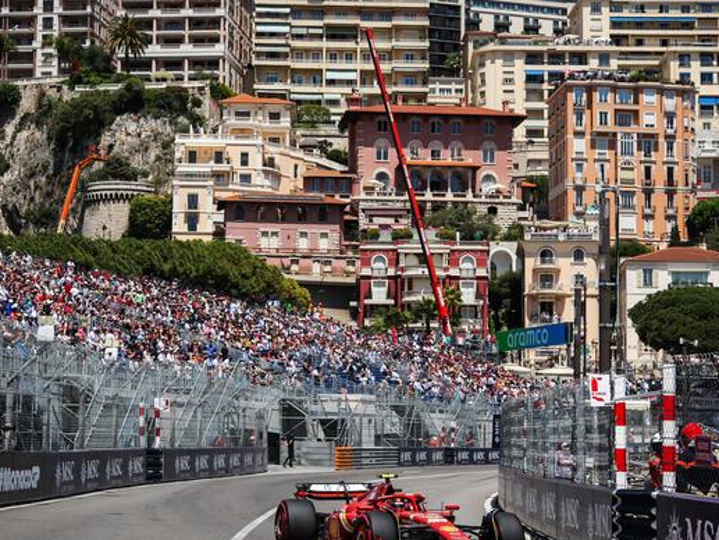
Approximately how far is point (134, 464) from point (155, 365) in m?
3.28

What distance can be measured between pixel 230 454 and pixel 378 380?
26.0m

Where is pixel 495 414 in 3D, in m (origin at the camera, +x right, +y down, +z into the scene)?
(5.67, 5.99, 64.49)

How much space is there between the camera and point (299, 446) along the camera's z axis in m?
59.1

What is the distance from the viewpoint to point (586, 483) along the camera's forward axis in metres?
19.9

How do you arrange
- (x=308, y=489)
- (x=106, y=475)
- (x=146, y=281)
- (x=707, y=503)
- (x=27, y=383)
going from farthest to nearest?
(x=146, y=281), (x=106, y=475), (x=27, y=383), (x=308, y=489), (x=707, y=503)

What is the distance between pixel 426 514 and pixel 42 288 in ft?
132

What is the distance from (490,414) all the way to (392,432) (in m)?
5.87

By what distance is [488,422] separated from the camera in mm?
65057

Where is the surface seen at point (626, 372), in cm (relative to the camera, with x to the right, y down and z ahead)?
(353, 135, 2042)

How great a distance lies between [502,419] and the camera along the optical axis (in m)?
30.0

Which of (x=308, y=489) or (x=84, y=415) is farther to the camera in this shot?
(x=84, y=415)

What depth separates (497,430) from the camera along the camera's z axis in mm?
64485

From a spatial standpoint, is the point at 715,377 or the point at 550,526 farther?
the point at 550,526

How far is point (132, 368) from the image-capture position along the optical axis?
3562 centimetres

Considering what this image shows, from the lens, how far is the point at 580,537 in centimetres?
2016

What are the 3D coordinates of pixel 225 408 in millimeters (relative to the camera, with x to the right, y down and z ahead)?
(-3850, 3993, 44957)

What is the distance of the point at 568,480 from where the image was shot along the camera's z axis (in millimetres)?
21159

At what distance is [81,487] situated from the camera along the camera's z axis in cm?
3152

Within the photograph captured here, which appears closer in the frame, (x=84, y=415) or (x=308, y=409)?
(x=84, y=415)

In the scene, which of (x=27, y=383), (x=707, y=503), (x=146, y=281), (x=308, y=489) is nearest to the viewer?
(x=707, y=503)

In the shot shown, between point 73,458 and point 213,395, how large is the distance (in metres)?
12.8

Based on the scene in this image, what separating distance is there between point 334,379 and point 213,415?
17.9 meters
